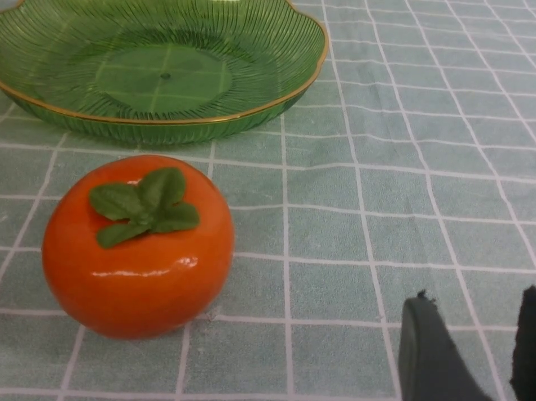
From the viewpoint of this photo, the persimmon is 20.4 cm away.
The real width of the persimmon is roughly 8.2 cm.
